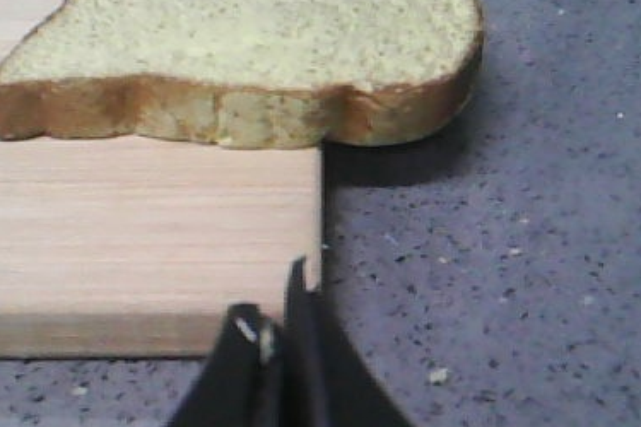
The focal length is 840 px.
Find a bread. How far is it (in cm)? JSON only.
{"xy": [226, 46], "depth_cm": 25.8}
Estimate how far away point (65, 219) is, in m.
0.216
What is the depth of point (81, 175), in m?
0.233
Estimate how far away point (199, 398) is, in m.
0.087
